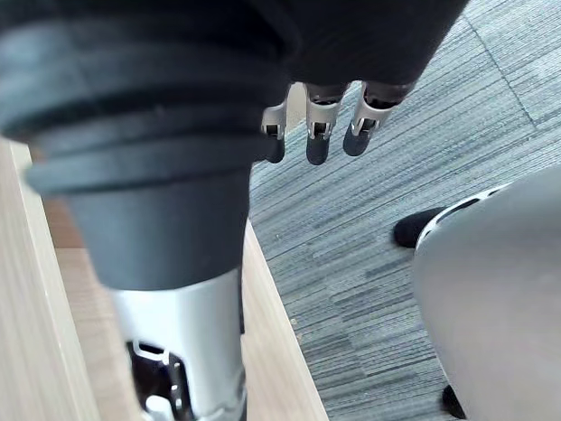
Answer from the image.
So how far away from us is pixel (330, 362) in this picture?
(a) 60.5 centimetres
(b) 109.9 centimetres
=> (a) 60.5 centimetres
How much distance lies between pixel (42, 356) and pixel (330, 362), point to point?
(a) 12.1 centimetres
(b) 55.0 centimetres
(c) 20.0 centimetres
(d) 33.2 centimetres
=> (b) 55.0 centimetres
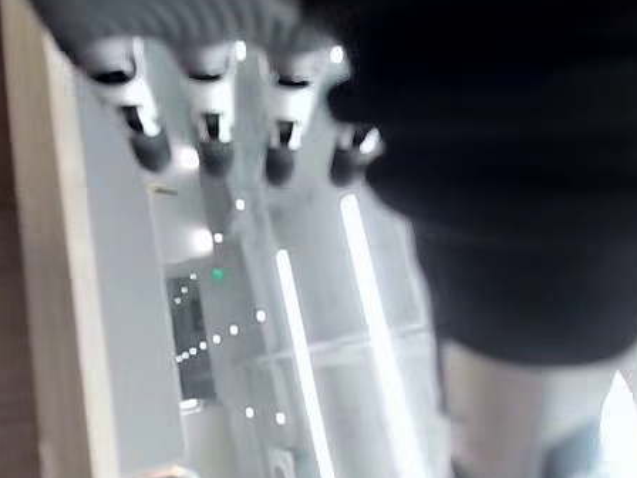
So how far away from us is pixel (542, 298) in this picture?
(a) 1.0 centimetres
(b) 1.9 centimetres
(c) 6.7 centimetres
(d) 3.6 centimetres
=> (c) 6.7 centimetres
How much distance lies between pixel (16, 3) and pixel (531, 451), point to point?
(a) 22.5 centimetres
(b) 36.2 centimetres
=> (a) 22.5 centimetres
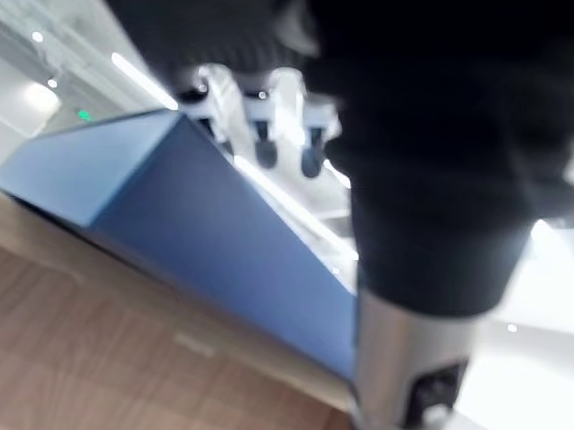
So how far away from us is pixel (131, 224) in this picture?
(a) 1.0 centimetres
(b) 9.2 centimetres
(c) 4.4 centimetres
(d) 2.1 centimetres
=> (b) 9.2 centimetres
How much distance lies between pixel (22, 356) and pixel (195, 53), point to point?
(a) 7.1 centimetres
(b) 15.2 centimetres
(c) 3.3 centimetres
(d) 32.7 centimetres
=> (d) 32.7 centimetres
